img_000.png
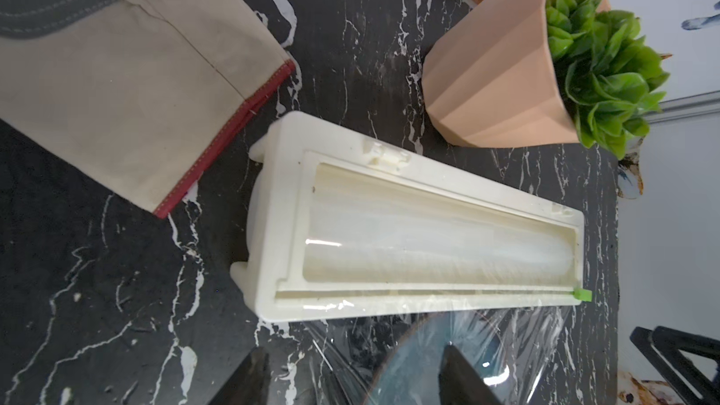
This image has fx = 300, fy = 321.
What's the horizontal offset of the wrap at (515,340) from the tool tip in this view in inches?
right by 7.9 inches

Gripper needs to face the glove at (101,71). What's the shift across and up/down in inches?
left by 5.2 inches, up by 2.8 inches

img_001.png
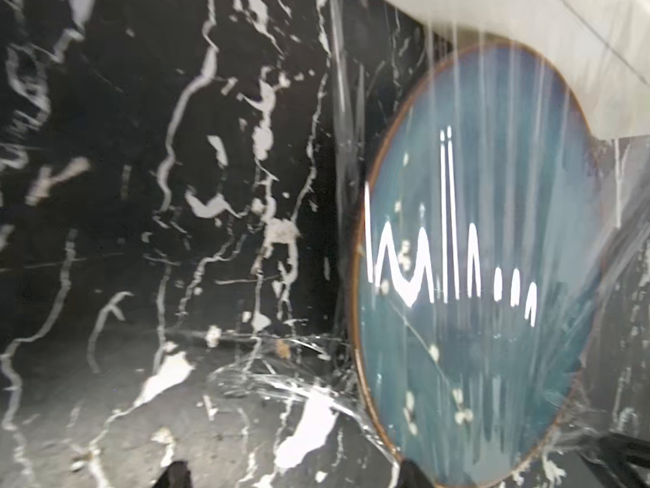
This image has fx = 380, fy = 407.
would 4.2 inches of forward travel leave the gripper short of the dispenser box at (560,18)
yes

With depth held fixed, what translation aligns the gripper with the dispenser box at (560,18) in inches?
right by 4.7 inches, up by 4.0 inches

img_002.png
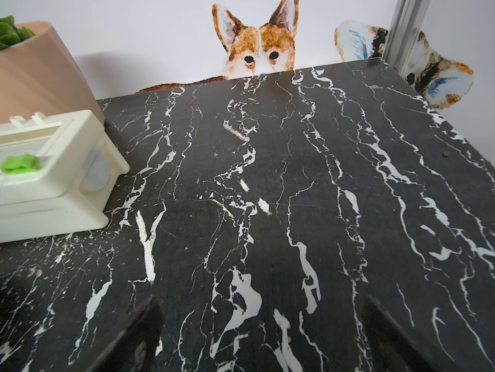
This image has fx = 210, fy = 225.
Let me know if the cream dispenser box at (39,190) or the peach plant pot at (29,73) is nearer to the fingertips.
the cream dispenser box

